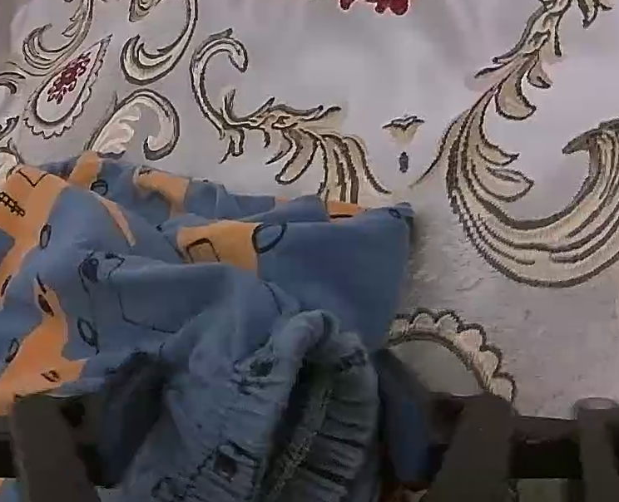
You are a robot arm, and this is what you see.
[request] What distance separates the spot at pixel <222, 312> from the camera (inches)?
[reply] Around 5.3 in
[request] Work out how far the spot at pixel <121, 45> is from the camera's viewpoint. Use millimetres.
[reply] Around 315 mm
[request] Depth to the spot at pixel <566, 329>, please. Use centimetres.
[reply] Around 13.9 cm
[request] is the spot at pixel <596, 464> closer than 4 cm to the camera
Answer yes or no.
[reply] No
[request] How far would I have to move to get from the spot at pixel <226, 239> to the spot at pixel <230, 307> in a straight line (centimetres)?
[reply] Around 2.7 cm
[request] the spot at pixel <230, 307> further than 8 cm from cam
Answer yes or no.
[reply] Yes
